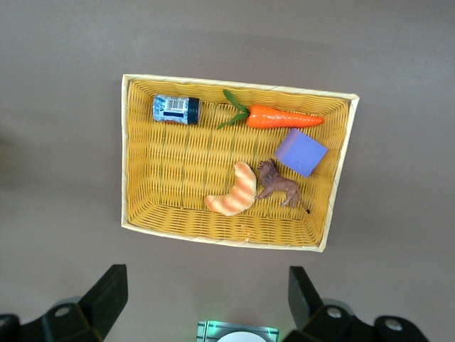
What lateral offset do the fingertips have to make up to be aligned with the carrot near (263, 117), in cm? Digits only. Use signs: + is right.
7.3
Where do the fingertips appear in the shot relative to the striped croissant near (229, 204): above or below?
below
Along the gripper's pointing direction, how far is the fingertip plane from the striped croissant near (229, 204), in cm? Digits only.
35.8
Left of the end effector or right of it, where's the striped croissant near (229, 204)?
right
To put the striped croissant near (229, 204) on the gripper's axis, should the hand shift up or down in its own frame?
down
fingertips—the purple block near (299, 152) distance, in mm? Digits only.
345
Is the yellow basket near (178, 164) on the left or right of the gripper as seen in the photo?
left
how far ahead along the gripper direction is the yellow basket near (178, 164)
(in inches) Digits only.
15.2
